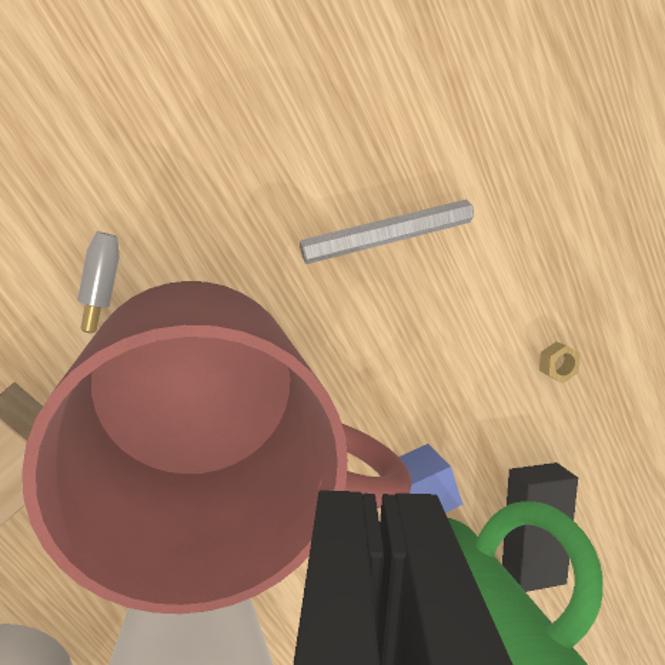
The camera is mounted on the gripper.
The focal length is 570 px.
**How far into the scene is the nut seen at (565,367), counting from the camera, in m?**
0.270 m

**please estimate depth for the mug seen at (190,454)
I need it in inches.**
9.3 in

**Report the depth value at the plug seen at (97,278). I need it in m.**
0.207 m

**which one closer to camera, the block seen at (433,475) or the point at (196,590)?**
The point at (196,590)

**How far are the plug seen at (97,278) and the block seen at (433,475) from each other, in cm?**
15.3 cm

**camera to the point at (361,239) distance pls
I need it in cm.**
22.9 cm

